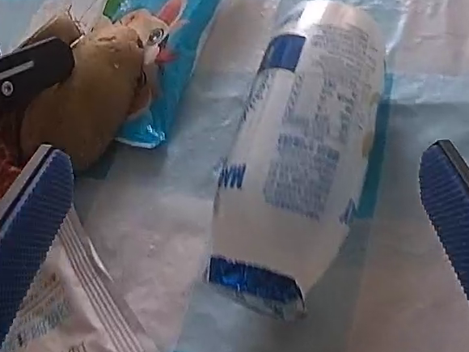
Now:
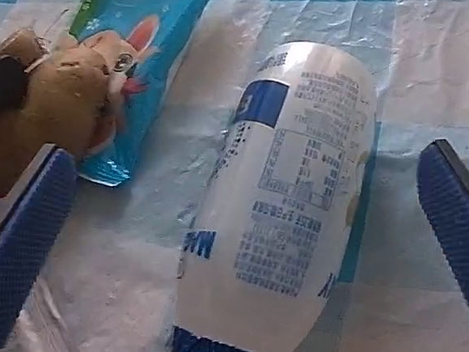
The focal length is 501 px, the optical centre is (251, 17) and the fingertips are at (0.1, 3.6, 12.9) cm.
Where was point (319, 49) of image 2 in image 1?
[333, 6]
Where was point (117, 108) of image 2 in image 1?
[152, 78]
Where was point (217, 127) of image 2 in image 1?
[244, 88]
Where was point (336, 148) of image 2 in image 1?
[350, 88]
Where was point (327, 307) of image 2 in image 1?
[349, 238]
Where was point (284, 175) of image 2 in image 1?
[304, 112]
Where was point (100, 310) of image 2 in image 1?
[142, 261]
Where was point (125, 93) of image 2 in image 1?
[159, 63]
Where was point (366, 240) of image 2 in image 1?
[383, 182]
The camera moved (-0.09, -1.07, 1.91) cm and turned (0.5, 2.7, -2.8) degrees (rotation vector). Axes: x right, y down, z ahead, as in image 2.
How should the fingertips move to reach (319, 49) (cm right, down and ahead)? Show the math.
Match in image 1: (333, 6)
Lens distortion: small
Corrected for the turn = (333, 6) rotated by (-0.5, -2.7, 2.8) degrees = (309, 14)
Shift in y = 14 − 49 = -35 px
Pixels from centre = 14 − 17 = -3 px
Depth = (focal length × move down − pixels from centre × move ahead) / shift = (501 × (-1.07) − (-3) × 1.91) / (-35) = (-536.07 − (-5.73)) / (-35) = -530.34 / (-35) = 15.2 cm
Right of the camera = (x − centre x) × depth / focal length = (319 − 251) × 15.2 / 501 = 2.1 cm
Down from the camera = (y − centre y) × depth / focal length = (49 − 17) × 15.2 / 501 = 1.0 cm
Offset = (right, down, depth) − fingertips = (2.1, 1.0, 15.2) − (0.1, 3.6, 12.9) = (2.0, -2.6, 2.3) cm
Between the fingers? no
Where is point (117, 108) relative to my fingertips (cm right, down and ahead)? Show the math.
Match in image 1: (152, 78)
Lens distortion: too large to triangulate
Depth ≈ 19.1 cm
Right of the camera ≈ -5.3 cm
Down from the camera ≈ 3.6 cm
Offset = (right, down, depth) − fingertips = (-5.3, 3.6, 19.1) − (0.1, 3.6, 12.9) = (-5.4, 0.0, 6.2) cm
Between the fingers? no
